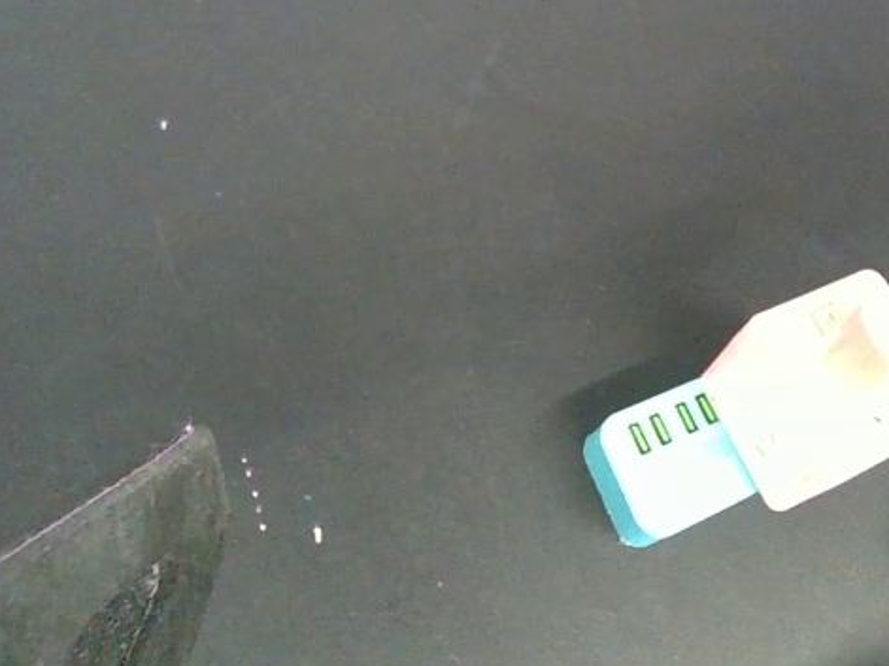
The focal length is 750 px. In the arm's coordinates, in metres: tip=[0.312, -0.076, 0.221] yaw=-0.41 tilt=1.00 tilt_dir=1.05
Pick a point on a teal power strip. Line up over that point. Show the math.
Teal power strip: pixel (663, 463)
Going straight down, the gripper lands at: (471, 606)
Offset right in the image ≈ 0.069 m
Offset up in the image ≈ 0.050 m
Image right, in the arm's axes = (cos(yaw), sin(yaw)) = (cos(-0.41), sin(-0.41)) = (0.917, -0.399)
Image up, in the arm's axes = (-sin(yaw), cos(yaw)) = (0.399, 0.917)
Move = offset right * image right + offset up * image up = 0.069 * (0.917, -0.399) + 0.050 * (0.399, 0.917) = (0.083, 0.018) m
Goal = tip + move = (0.312, -0.076) + (0.083, 0.018) = (0.395, -0.058) m
Distance to move = sqrt(0.083^2 + 0.018^2) = 0.085 m
Lined up before the move (within 0.02 m)? 0.085 >= 0.02, so no
